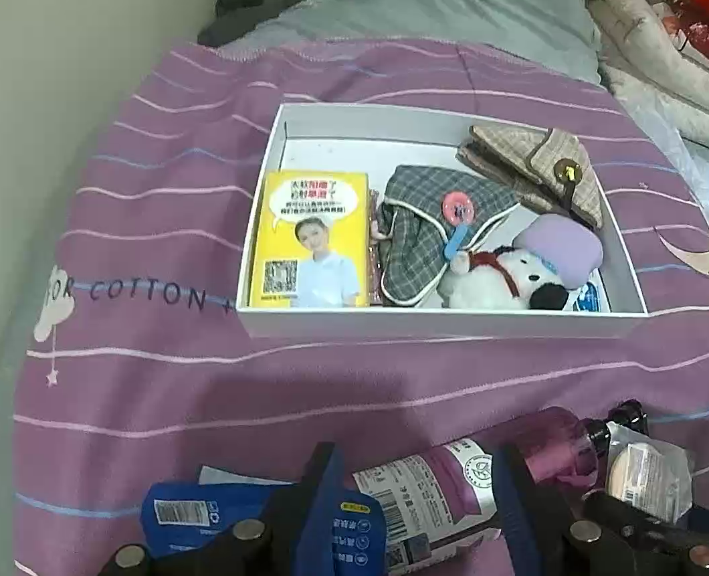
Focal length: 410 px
the yellow booklet at (x=312, y=240) range from camera (mm): 249
depth to the plaid pouch at (x=433, y=230) (mm): 255
the beige plaid purse at (x=540, y=173) vs the purple bottle at (x=453, y=491) nearer camera: purple bottle
the yellow booklet at (x=312, y=240) distance from the plaid pouch at (x=433, y=230) (mm): 75
the white box at (x=439, y=328) camera depth (mm): 239
the spot at pixel (x=330, y=130)/the spot at pixel (x=132, y=381) farther from lens: spot at pixel (x=330, y=130)
the lilac cap at (x=566, y=246) depth value (mm): 275
